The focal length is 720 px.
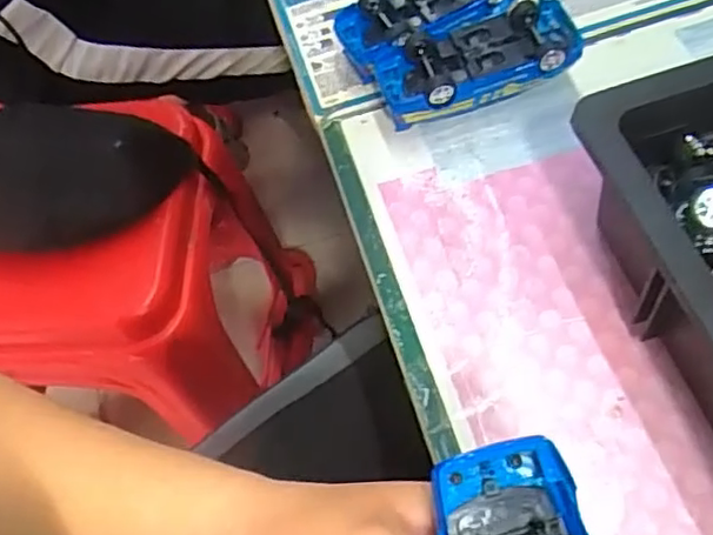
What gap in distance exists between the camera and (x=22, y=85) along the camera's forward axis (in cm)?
90.0

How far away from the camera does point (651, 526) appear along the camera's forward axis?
0.353m

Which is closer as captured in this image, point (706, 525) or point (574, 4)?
point (706, 525)

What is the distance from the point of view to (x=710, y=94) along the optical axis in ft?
1.263

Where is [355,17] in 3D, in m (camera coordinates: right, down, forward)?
(0.000, -0.182, 0.519)

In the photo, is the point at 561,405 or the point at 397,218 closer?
the point at 561,405

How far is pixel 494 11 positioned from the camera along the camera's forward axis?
1.661ft

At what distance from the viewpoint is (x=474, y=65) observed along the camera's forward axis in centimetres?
47.8

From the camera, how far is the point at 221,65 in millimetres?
920

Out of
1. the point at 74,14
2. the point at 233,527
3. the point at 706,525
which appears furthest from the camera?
the point at 74,14

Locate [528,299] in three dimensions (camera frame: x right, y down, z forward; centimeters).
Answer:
(10.1, 1.9, 42.3)

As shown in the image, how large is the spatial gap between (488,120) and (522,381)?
192mm

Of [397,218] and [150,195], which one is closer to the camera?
[397,218]

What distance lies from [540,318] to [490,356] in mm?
39

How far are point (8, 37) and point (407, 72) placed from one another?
56.5cm

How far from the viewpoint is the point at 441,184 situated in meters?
0.469

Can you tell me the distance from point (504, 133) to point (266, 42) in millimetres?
520

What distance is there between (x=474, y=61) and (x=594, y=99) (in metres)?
0.123

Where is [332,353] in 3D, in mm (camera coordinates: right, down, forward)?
(-19, 67, 566)

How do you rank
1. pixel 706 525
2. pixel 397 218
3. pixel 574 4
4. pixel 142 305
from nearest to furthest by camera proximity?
pixel 706 525 < pixel 397 218 < pixel 574 4 < pixel 142 305

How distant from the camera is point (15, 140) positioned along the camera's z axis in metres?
0.691

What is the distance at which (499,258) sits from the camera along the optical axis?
438mm

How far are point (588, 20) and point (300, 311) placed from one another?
0.604 metres
